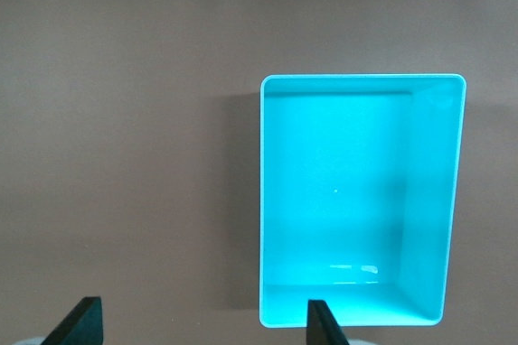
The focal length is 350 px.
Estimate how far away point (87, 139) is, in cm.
51.5
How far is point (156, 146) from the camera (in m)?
0.516
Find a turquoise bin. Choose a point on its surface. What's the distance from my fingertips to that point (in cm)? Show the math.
Where the fingertips would meet: pixel (207, 307), depth ≈ 16.4 cm
Turquoise bin: pixel (360, 149), depth ≈ 51.4 cm
Forward = object depth − fingertip depth = 51.4 − 16.4 = 35.0 cm
Right of the fingertips ≈ 20.1 cm
Down from the fingertips ≈ -10.5 cm
Total distance = √(forward² + right² + down²) = √(35.0² + 20.1² + (-10.5)²) = 41.7 cm
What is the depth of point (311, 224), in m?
0.533
